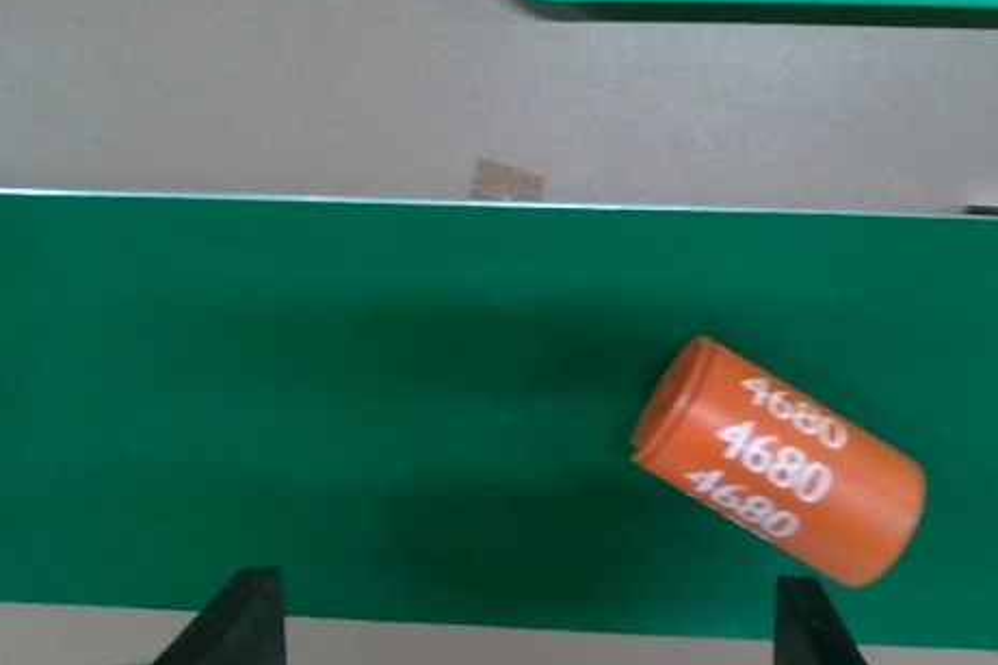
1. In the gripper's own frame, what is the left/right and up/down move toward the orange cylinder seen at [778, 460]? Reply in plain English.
63 millimetres right and 5 millimetres up, then it's aligned.
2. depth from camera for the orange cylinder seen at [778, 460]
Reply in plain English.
I'd estimate 231 millimetres.
